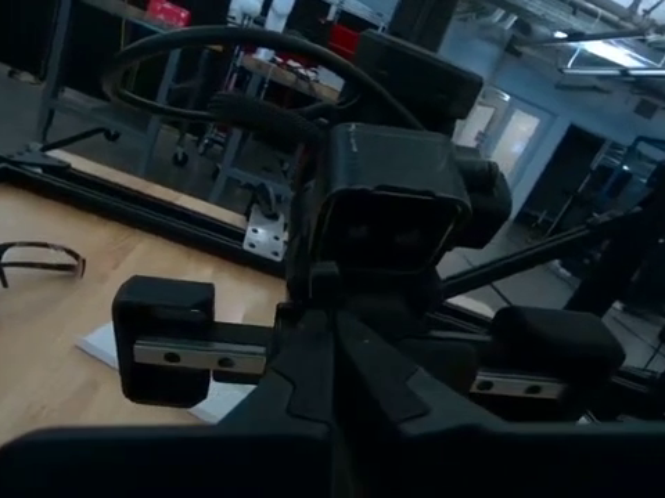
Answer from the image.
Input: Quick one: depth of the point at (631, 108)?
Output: It's 496.1 cm away.
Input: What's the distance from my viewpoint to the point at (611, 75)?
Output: The camera is 487.2 cm from the point at (611, 75).
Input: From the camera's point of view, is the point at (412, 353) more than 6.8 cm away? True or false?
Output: true
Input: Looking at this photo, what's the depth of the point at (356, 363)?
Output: 7.9 cm or so.
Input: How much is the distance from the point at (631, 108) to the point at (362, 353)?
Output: approx 597.4 cm
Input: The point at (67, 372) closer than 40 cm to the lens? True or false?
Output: true
